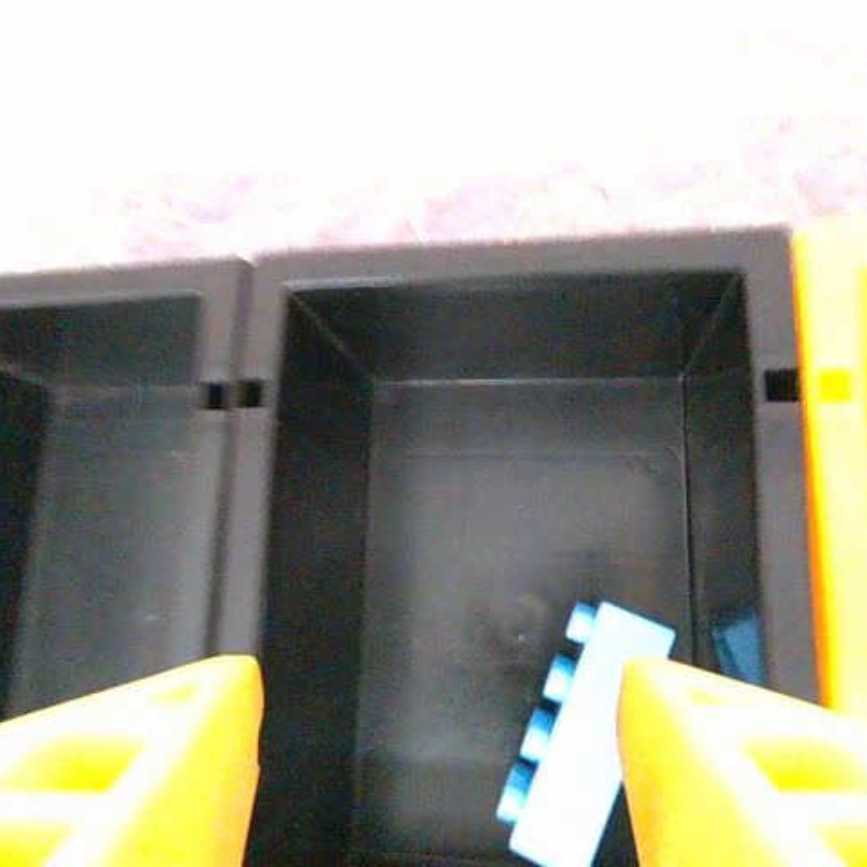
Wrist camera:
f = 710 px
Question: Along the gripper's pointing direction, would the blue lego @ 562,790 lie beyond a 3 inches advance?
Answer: no

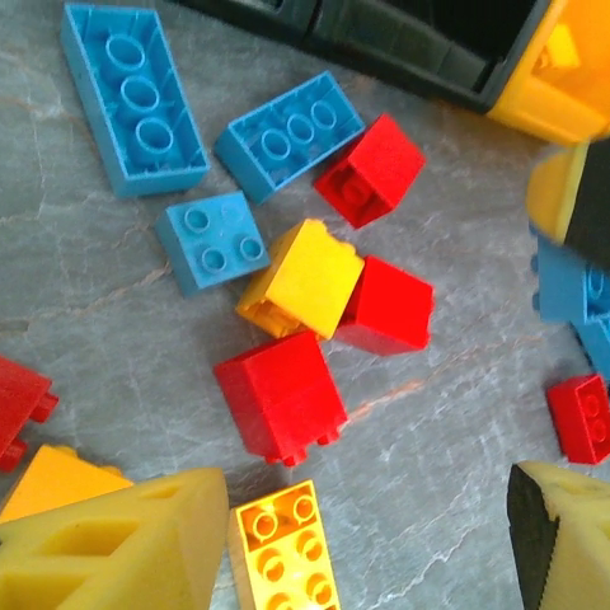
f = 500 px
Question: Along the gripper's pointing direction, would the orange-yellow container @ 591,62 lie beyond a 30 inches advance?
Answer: no

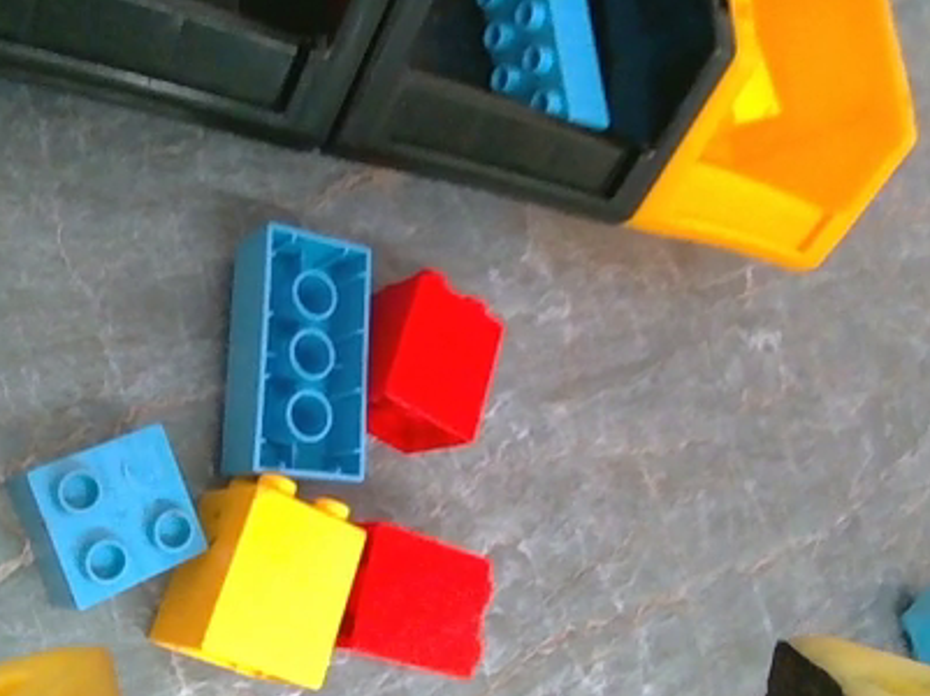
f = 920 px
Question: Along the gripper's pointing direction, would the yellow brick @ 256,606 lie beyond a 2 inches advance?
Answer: yes

